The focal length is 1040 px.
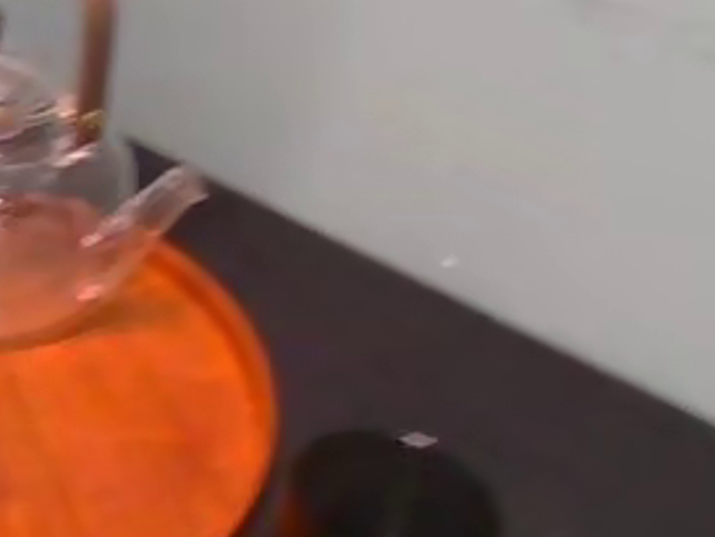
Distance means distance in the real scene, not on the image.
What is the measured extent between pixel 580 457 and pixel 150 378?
0.607ft

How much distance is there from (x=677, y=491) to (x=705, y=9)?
20.7 centimetres

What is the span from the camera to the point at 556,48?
50.6cm

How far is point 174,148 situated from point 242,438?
0.297 metres

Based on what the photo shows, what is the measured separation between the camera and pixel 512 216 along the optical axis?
542 millimetres

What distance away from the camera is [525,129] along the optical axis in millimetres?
526

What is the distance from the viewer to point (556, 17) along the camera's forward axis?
0.502 metres

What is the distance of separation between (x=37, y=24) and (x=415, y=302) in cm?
33.3

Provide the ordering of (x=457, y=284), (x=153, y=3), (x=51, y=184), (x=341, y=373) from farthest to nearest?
(x=153, y=3) > (x=457, y=284) > (x=341, y=373) > (x=51, y=184)

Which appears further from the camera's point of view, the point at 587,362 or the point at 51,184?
the point at 587,362

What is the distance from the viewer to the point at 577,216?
52.3 centimetres

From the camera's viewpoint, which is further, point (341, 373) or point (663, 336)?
point (663, 336)

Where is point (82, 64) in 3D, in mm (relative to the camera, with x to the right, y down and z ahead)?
(-101, -75, 381)

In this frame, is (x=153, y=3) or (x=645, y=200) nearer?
(x=645, y=200)

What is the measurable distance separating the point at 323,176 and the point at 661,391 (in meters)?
0.218

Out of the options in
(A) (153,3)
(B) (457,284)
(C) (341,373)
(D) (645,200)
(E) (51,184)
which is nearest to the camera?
(E) (51,184)

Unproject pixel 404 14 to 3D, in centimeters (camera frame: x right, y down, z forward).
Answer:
(2.3, -12.8, 54.3)

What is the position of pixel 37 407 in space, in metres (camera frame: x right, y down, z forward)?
(-0.122, 0.053, 0.384)

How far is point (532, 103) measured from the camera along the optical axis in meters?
0.519

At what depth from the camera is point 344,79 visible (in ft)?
1.876

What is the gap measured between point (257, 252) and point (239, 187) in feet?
0.297

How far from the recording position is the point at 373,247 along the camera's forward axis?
59.1 centimetres

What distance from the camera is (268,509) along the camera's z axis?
365 mm
